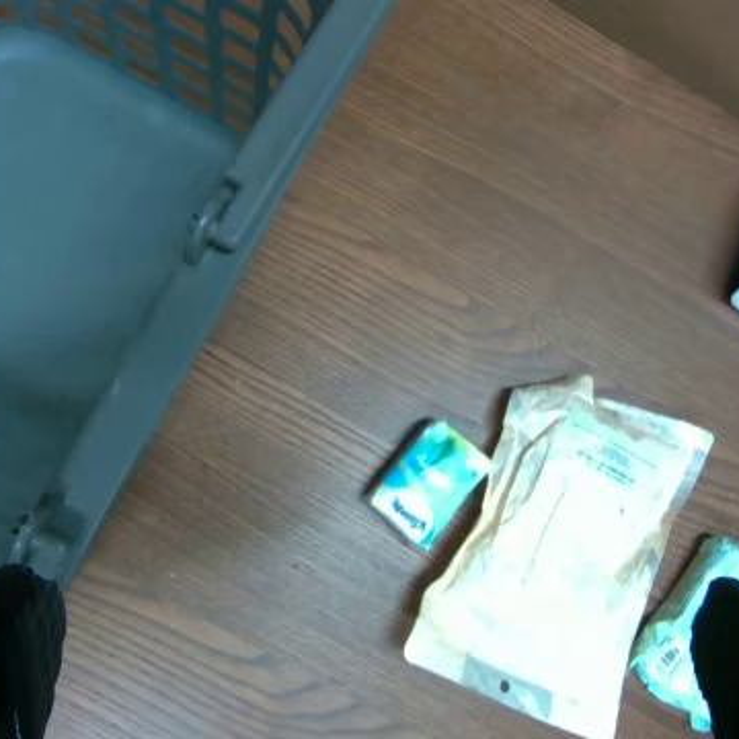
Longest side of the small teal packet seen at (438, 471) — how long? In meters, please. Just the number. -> 0.073
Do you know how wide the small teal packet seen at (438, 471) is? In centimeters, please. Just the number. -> 5.0
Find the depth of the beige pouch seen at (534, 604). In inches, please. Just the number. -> 17.2
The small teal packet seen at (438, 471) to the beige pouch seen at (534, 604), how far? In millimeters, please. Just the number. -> 108
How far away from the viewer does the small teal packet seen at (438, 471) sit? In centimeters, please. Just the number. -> 44.0
